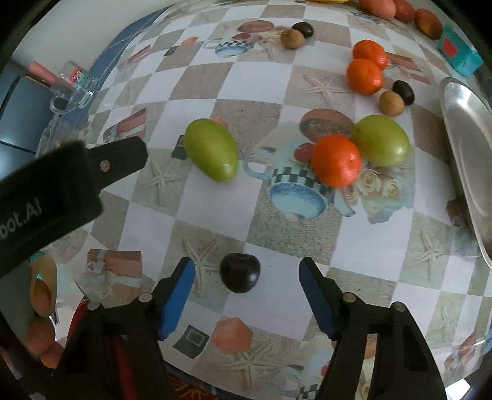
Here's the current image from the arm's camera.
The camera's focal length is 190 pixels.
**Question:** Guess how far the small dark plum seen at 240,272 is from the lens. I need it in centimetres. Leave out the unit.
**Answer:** 12.0

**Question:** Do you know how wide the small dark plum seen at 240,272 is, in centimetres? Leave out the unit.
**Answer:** 2.8

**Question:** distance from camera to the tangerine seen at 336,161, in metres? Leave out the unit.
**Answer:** 0.107

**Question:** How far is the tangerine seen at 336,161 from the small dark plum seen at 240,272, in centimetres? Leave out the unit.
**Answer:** 9.5

